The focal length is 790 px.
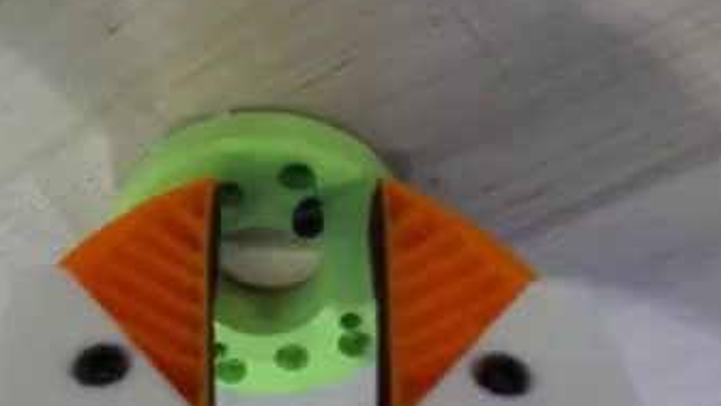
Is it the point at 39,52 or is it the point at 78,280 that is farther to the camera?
the point at 39,52

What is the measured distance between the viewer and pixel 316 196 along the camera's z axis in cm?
20.9

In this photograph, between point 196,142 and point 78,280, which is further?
point 196,142

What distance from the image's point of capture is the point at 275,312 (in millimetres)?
235

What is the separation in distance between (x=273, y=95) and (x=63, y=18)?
5.8 cm

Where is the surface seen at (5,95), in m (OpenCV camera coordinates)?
(-0.097, -0.029, 0.205)

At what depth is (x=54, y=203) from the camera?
0.224 m

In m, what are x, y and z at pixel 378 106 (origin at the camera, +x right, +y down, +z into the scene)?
(0.005, -0.026, 0.212)

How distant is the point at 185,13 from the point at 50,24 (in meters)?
0.036

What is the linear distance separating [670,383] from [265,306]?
0.137 meters

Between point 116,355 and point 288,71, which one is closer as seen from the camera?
point 116,355

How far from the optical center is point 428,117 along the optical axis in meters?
0.215

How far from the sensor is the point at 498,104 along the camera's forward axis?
8.44 inches

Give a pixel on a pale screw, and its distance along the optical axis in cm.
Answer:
(273,261), 23.6 cm

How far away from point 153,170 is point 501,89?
0.096m

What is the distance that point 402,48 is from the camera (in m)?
0.204

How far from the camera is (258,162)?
0.655ft

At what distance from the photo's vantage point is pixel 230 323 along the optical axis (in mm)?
226
